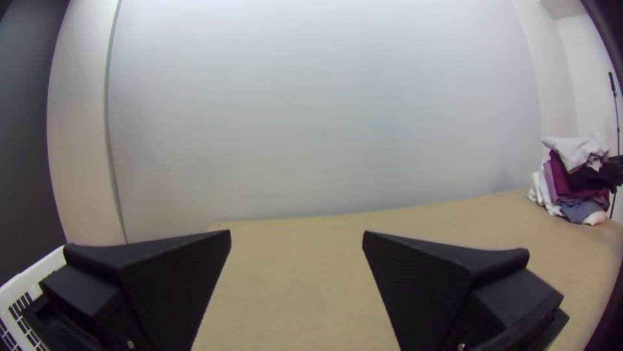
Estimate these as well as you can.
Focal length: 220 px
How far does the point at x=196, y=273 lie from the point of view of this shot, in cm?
That's 7.3 cm.
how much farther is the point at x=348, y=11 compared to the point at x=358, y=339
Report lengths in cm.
Roughly 31.5 cm farther from the camera.
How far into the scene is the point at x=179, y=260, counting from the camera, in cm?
Somewhere near 6.4 cm.
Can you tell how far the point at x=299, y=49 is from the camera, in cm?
Around 51.9 cm.
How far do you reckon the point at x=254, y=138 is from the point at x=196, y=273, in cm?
Best guess: 51.3 cm.
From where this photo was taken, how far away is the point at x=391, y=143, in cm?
It's roughly 57.1 cm from the lens.
